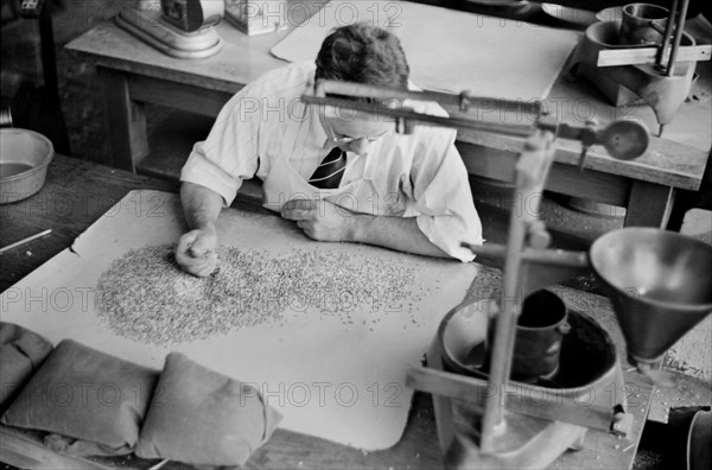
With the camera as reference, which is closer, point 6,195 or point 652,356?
point 652,356

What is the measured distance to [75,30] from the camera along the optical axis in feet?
18.1

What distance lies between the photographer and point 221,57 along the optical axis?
122 inches

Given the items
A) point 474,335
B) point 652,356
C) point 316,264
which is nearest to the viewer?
point 652,356

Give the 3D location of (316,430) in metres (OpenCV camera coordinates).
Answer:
(-0.08, 0.40, 1.68)

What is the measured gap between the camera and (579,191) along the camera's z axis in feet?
8.93

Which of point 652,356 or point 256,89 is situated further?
point 256,89

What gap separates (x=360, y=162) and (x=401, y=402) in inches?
36.9

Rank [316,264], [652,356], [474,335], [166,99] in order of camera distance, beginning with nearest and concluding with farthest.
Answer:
[652,356], [474,335], [316,264], [166,99]

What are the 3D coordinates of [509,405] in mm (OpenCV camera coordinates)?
(283, 314, 1518)

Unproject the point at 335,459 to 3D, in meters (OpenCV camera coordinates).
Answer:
(-0.04, 0.44, 1.62)

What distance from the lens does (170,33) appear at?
10.1 ft

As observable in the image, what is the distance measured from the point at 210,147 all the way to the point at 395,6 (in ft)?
4.58

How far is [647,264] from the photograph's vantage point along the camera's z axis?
133 cm

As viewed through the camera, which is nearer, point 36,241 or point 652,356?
point 652,356

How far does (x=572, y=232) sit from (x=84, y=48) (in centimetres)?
227

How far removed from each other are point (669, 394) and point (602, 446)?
5.12 ft

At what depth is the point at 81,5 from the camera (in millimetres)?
5387

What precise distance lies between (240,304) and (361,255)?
373 mm

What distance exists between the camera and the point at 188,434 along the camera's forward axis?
1524 mm

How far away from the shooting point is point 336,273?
6.93 feet

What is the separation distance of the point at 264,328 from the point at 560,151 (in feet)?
3.95

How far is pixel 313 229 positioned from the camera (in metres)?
2.22
